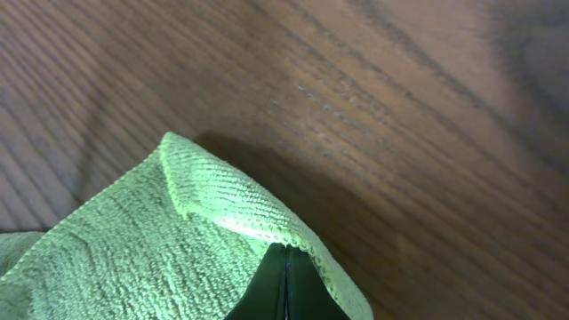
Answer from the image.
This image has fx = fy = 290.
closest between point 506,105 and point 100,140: Point 506,105
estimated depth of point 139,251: 12.1 centimetres
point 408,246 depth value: 11.3 centimetres
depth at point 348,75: 12.6 centimetres
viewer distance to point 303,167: 12.4 centimetres
